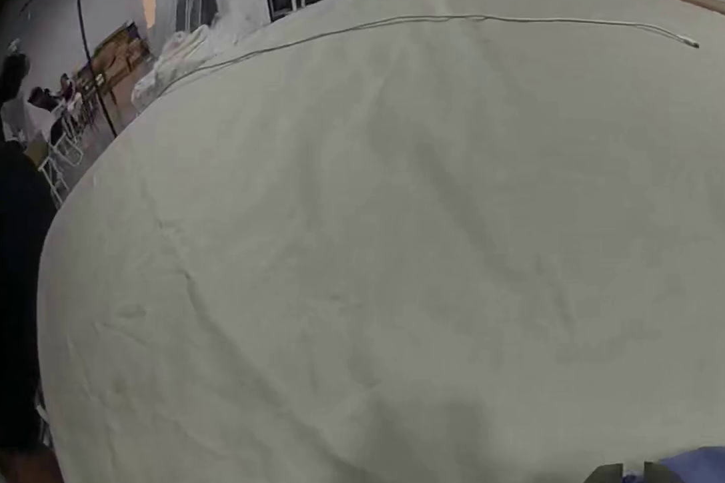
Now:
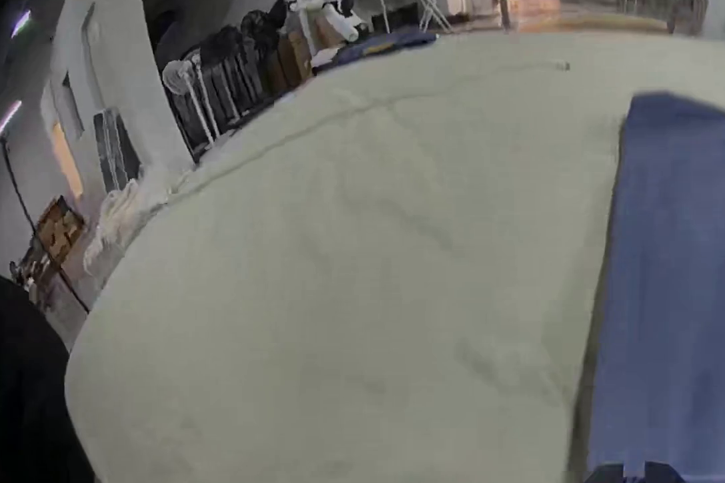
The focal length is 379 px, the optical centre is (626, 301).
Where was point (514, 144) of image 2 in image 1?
[615, 122]
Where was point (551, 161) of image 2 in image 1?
[658, 164]
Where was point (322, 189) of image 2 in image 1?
[356, 104]
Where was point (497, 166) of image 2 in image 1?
[587, 147]
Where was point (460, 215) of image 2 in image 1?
[519, 205]
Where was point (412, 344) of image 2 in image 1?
[400, 403]
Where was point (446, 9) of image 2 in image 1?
out of view
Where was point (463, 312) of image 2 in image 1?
[486, 376]
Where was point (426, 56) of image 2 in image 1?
out of view
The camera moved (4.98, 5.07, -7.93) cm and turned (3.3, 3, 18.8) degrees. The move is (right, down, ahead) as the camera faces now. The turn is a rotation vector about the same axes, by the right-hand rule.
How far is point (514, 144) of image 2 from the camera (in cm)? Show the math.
Same point in image 1: (615, 122)
Lens distortion: too large to triangulate
Estimated depth ≈ 35.2 cm
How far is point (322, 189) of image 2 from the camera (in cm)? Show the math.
Same point in image 1: (356, 104)
Lens distortion: too large to triangulate
Estimated depth ≈ 29.6 cm
